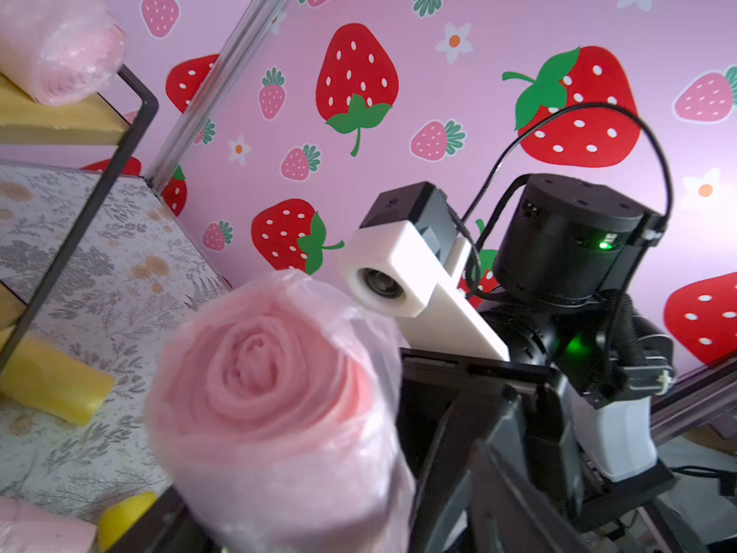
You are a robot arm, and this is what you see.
Which one, up or down in the camera frame, makes the tool point straight at the pink roll seen at [11, 0]? Nudge it up.
how far is the hand from the yellow plastic roll seen at [44, 380] at the finger tips
Measure in cm. The fingertips are 42.7cm from the yellow plastic roll seen at [44, 380].
How far past the fingertips, in the pointing direction, is the pink roll seen at [11, 0], in cm? The pink roll seen at [11, 0]: 11.5cm.
